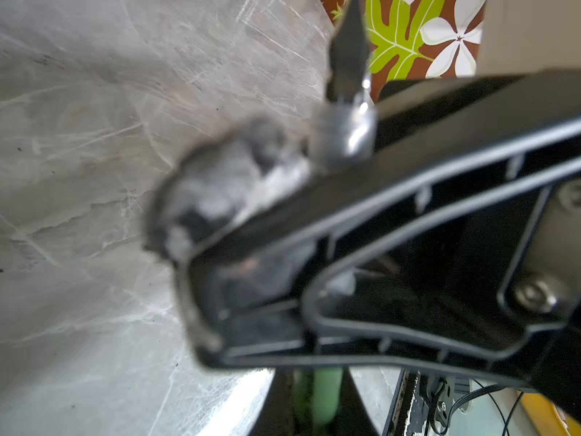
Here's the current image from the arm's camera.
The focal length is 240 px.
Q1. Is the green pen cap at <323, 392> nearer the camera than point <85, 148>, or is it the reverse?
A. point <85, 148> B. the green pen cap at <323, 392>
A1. B. the green pen cap at <323, 392>

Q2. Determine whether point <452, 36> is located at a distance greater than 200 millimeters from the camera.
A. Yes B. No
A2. A. Yes

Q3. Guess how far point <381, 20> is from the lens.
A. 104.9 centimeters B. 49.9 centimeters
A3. B. 49.9 centimeters

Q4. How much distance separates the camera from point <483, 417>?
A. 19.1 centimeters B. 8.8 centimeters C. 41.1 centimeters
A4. C. 41.1 centimeters

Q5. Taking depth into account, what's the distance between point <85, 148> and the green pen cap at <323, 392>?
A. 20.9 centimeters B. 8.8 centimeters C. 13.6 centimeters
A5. A. 20.9 centimeters

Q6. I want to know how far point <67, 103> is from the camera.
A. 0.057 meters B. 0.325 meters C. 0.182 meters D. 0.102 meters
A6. C. 0.182 meters

